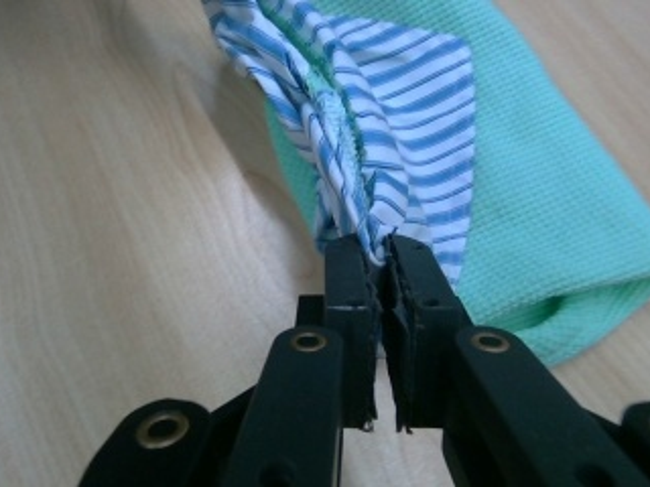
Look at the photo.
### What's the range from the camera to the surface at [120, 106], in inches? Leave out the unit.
6.5

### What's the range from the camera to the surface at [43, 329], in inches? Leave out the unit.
5.1

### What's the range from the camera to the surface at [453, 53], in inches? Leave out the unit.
6.5

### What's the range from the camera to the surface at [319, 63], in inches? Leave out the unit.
4.9

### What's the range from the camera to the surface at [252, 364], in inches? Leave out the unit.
5.3

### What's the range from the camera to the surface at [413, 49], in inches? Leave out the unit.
6.5

